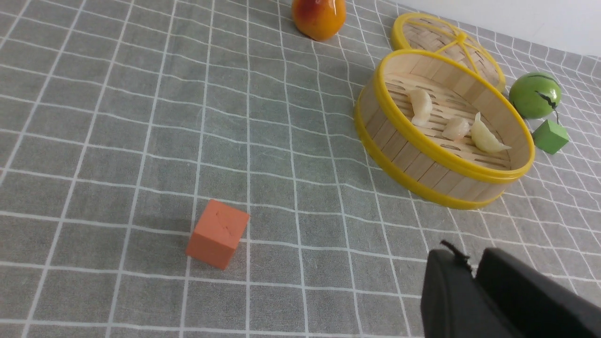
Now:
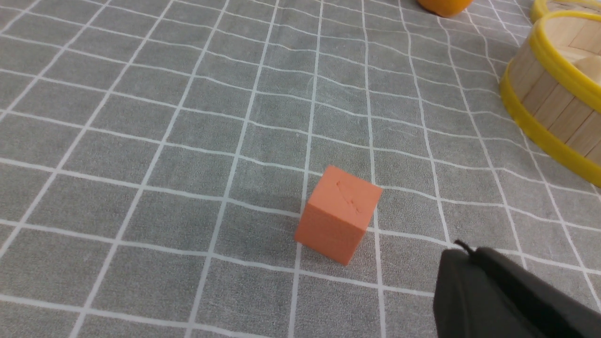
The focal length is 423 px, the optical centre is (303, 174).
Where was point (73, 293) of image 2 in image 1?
[17, 310]
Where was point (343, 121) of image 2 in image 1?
[227, 149]
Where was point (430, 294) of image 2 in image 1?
[283, 284]
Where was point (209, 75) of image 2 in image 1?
[110, 111]
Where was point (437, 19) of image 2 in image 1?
[312, 43]
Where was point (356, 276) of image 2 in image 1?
[231, 277]
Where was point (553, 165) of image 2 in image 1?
[383, 177]
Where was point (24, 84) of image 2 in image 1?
out of view
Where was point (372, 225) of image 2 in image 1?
[245, 237]
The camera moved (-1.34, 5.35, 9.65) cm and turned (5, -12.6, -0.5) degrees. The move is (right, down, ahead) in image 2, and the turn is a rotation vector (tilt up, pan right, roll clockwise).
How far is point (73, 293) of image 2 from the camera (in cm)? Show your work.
Same point in image 1: (17, 310)
Lens distortion: small
Corrected for the turn = (17, 310) rotated by (-5, 12.6, 0.5) degrees = (129, 332)
Disparity in x = 129 - 73 = 56 px
Pixels from centre = 129 - 303 = -174 px
Depth = (focal length * move right - pixels from centre * move ahead) / disparity = (423 * (-1.34) - (-174) * 9.65) / 56 = (-566.82 - (-1679.1)) / 56 = 1112.28 / 56 = 19.9 cm
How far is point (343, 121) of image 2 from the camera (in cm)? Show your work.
Same point in image 1: (227, 149)
Lens distortion: small
Corrected for the turn = (227, 149) rotated by (-5, 12.6, 0.5) degrees = (321, 186)
Disparity in y = 186 - 121 = 65 px
Pixels from centre = 186 - 174 = 12 px
Depth = (focal length * move down - pixels from centre * move ahead) / disparity = (423 * 5.35 - 12 * 9.65) / 65 = (2263.05 - 115.8) / 65 = 2147.25 / 65 = 33.0 cm
